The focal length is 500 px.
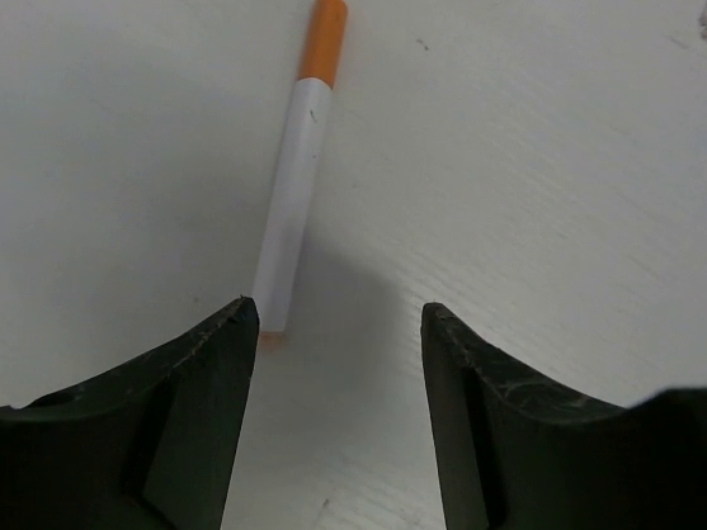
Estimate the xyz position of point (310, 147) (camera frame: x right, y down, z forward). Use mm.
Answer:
(-15, -41, 172)

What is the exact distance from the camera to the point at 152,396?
80 millimetres

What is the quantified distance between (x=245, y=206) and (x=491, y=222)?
88mm

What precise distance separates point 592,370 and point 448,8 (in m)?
0.144

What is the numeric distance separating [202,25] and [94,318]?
109 mm

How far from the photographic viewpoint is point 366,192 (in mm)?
177

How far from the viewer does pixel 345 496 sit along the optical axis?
0.581 feet

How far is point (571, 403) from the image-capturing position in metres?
0.073

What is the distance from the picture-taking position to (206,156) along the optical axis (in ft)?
0.568

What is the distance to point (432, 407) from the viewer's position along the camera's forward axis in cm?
13.1

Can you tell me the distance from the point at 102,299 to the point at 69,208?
0.109 feet

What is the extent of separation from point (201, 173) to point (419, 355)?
100 millimetres

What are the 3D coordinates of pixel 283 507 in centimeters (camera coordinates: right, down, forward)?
(-2.5, 8.5, 17.6)

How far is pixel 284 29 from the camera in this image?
0.574ft

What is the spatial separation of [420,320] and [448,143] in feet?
0.211

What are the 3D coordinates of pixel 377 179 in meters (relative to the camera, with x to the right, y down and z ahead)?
(0.009, -0.031, 0.178)

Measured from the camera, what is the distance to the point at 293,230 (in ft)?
0.567

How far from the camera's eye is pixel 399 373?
17.9cm
